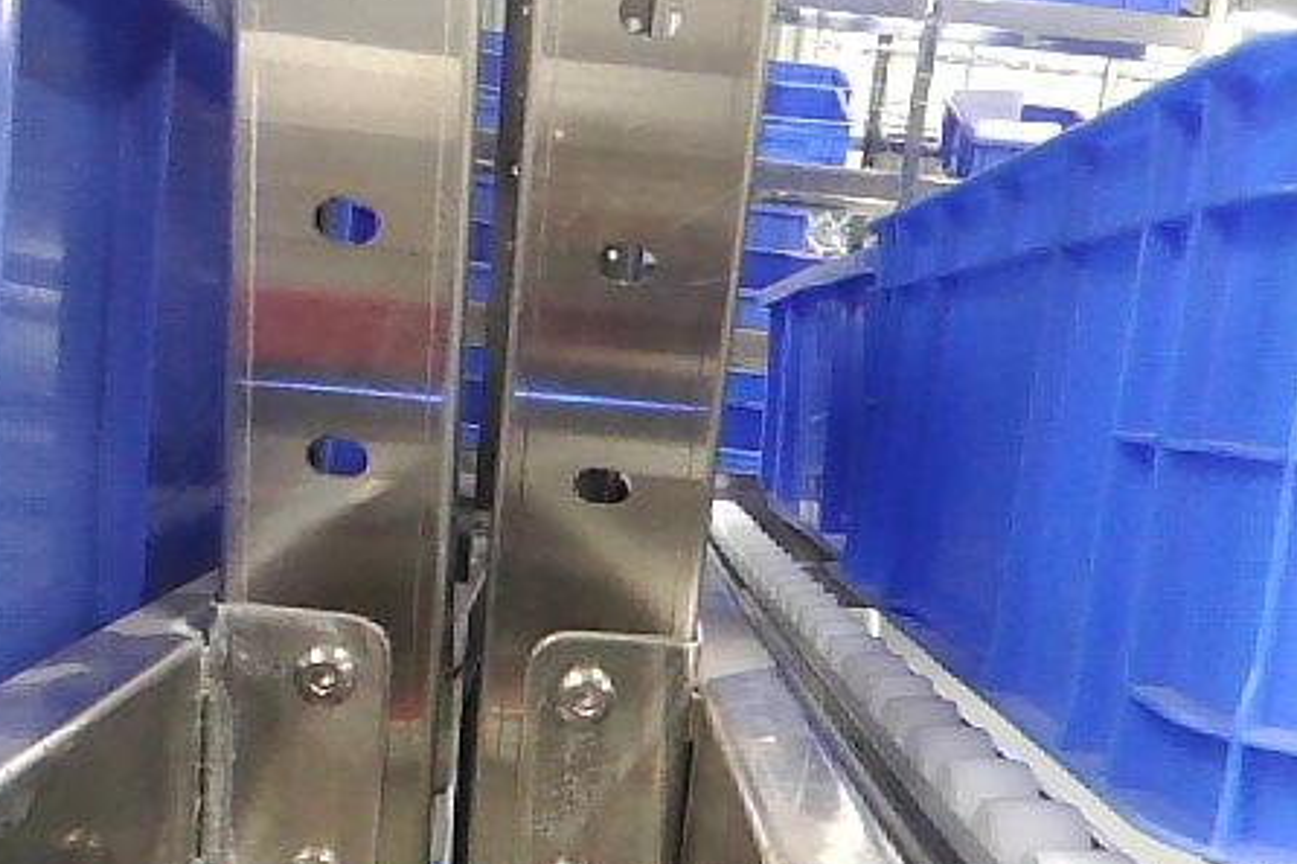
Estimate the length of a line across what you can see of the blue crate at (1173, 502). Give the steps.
Actual span ≈ 15.8 cm
Edge pixels: (1173, 80), (1173, 842)
Span in pixels = 842 - 80 = 762 px
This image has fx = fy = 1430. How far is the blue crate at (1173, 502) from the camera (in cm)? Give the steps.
Distance from the camera = focal length · actual span / span in pixels = 1430 · 15.8 / 762 = 29.7 cm
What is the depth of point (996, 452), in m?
0.410
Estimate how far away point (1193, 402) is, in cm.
28.3
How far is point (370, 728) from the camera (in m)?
0.314
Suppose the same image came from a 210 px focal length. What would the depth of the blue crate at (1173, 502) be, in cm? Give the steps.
Distance from the camera = focal length · actual span / span in pixels = 210 · 15.8 / 762 = 4.4 cm
